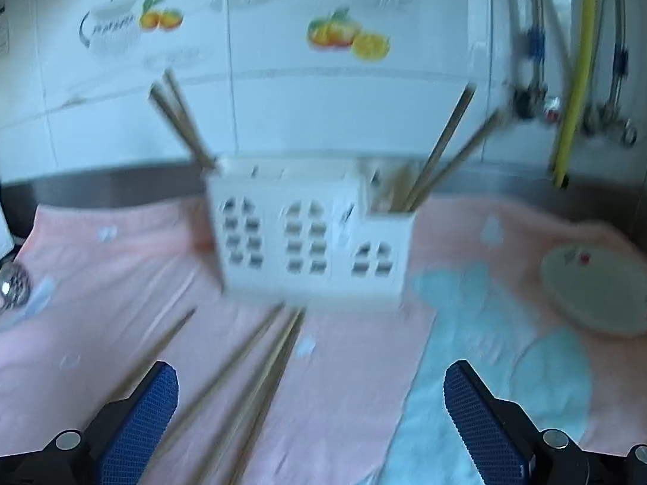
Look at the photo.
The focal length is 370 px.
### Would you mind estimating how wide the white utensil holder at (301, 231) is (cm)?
18.8 cm.

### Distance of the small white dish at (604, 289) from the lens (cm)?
35.1 cm.

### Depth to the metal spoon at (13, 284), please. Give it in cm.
37.5 cm.

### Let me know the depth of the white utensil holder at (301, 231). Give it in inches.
12.9 in.

